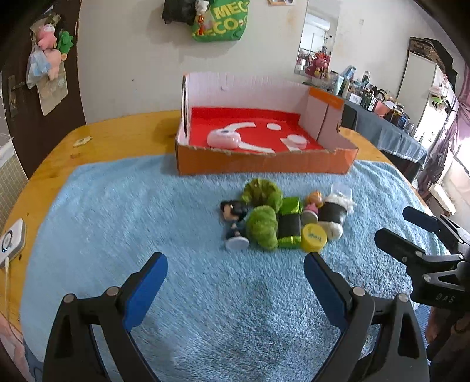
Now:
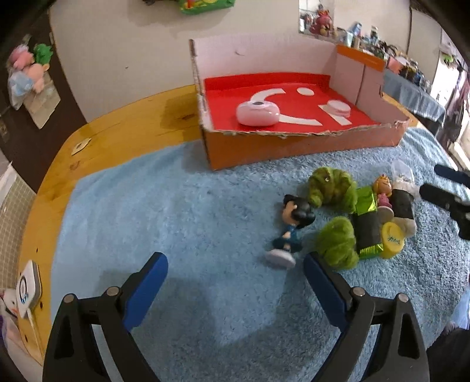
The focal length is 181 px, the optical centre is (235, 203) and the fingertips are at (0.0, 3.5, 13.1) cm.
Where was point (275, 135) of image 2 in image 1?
[223, 152]
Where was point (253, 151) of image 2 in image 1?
[210, 164]
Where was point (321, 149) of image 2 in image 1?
[266, 169]
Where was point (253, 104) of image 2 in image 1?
[221, 131]
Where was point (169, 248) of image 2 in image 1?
[137, 220]
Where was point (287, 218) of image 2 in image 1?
[228, 214]
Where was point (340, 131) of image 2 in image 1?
[276, 154]
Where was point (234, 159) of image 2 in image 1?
[196, 168]
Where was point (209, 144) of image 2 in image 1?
[179, 154]
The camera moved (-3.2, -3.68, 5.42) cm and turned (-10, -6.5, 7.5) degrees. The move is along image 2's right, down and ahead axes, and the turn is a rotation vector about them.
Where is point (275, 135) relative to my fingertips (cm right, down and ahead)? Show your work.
Match in image 1: (223, 152)
Lens distortion: too large to triangulate
Estimated depth ≈ 12.8 cm
Right of the camera ≈ 3.1 cm
Down from the camera ≈ -5.1 cm
From the fingertips = (right, down, depth) - fingertips = (3.1, -5.1, 12.8) - (0.0, 3.5, 13.1) = (3.1, -8.6, -0.3) cm
Between the fingers? no
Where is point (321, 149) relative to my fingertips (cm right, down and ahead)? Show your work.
Match in image 1: (266, 169)
Lens distortion: too large to triangulate
Estimated depth ≈ 16.7 cm
Right of the camera ≈ 9.0 cm
Down from the camera ≈ -5.6 cm
From the fingertips = (right, down, depth) - fingertips = (9.0, -5.6, 16.7) - (0.0, 3.5, 13.1) = (9.0, -9.1, 3.6) cm
Between the fingers? no
